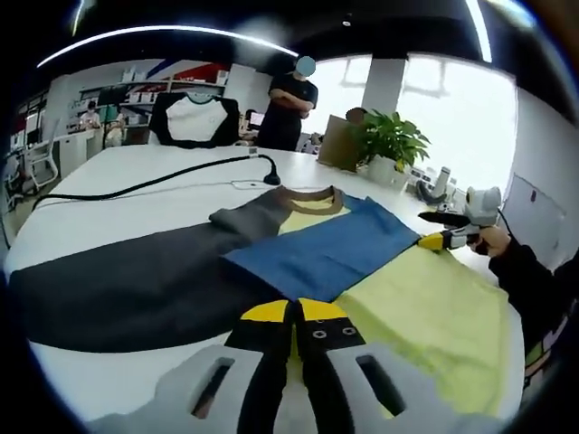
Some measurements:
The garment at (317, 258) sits 7.1 inches from the camera.
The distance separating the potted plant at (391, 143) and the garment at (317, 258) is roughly 30.8 inches.
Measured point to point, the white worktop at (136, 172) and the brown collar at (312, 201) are 15.3 inches apart.
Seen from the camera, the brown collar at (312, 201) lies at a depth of 14.0 inches.
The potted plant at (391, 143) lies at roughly 29.1 inches from the camera.
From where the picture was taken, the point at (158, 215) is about 7.6 inches away.
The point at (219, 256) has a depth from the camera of 6.1 inches.
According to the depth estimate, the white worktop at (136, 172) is 11.7 inches from the camera.
